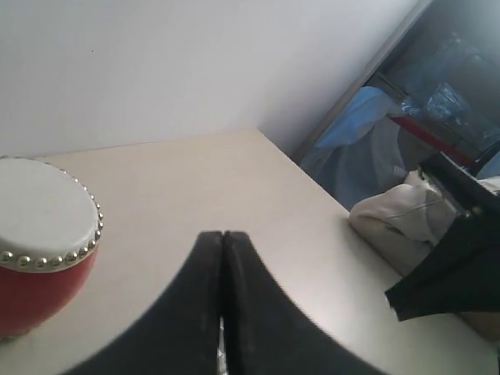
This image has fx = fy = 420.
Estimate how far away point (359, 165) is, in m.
2.143
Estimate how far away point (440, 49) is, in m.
3.514
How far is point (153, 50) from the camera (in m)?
0.587
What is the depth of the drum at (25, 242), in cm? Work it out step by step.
Physical size ≈ 14.6 cm
Endpoints: (25, 159), (25, 332)
Size in pixels = 332 − 159 = 173 px
Distance from the camera = focal length × physical size / size in pixels = 420 × 14.6 / 173 = 35.4 cm
